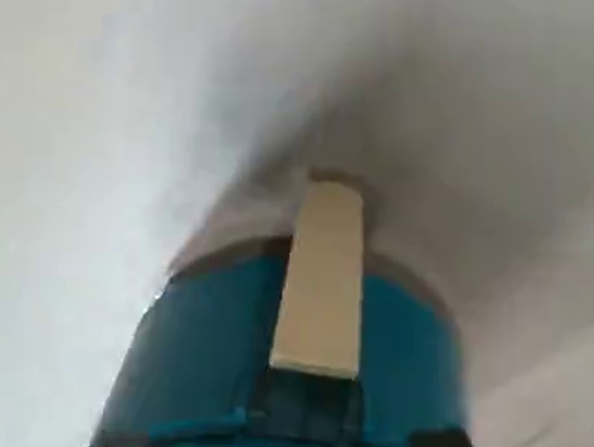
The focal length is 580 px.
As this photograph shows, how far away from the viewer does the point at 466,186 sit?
12.83 inches

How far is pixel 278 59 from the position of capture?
29.7 cm

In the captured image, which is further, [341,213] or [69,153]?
[69,153]

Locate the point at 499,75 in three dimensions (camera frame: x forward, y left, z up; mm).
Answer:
(290, -102, 74)

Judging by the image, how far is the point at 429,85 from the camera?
0.973ft

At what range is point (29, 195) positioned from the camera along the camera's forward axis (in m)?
0.36

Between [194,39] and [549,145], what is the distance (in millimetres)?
194

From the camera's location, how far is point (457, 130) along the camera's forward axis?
30.8 cm

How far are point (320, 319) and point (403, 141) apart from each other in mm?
119

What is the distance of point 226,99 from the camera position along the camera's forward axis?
0.31 m

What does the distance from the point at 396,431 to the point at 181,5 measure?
0.748 ft

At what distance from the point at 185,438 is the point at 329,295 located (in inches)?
3.54

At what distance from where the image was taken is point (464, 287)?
366 mm

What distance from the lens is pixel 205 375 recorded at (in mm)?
275

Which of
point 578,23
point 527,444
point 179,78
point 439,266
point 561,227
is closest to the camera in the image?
point 578,23

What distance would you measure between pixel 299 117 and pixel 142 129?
88 millimetres

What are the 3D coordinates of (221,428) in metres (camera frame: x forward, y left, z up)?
(0.251, 0.033, -0.090)

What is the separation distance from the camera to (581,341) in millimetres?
381

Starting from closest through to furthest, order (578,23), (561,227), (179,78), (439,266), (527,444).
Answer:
(578,23), (179,78), (561,227), (439,266), (527,444)

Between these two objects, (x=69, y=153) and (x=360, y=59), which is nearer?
(x=360, y=59)

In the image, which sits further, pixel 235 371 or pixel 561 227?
pixel 561 227

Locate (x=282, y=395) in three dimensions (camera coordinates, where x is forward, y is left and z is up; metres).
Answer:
(0.255, 0.006, -0.077)

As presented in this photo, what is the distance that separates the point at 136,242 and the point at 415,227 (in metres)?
0.17
